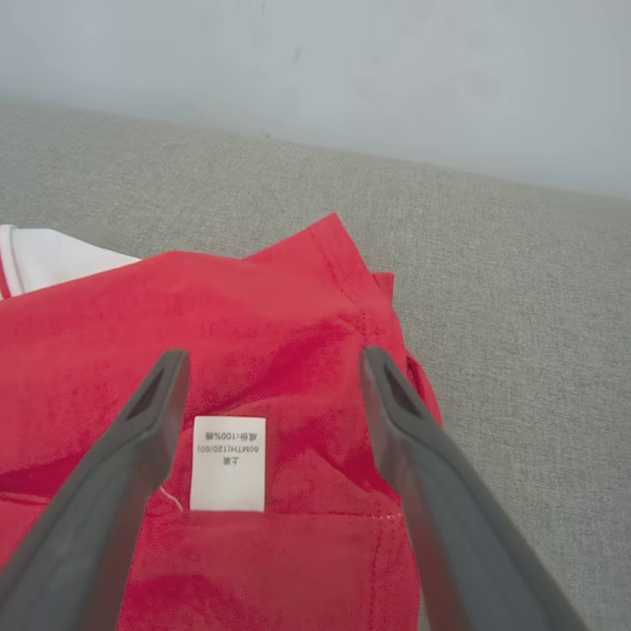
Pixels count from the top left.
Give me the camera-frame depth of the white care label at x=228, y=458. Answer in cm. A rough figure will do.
15cm

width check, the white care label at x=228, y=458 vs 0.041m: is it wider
no

